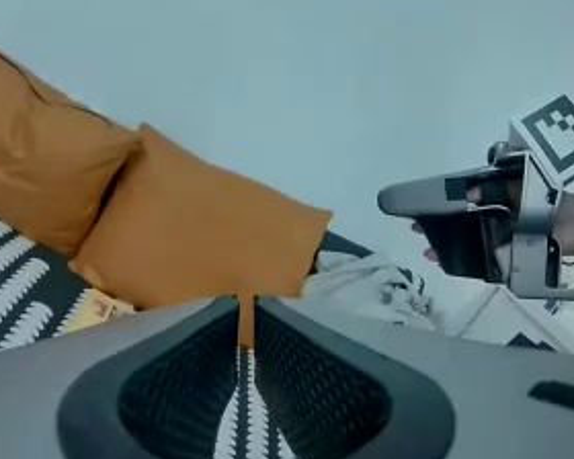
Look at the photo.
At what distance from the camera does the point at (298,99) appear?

It's roughly 29.4 inches from the lens.

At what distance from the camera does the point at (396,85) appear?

It's roughly 30.0 inches from the lens.

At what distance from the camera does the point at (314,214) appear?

It's roughly 32.3 inches from the lens.

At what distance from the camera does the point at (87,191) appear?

It's roughly 21.6 inches from the lens.

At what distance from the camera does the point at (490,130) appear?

It's roughly 33.9 inches from the lens.

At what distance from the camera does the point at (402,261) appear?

It's roughly 39.7 inches from the lens.

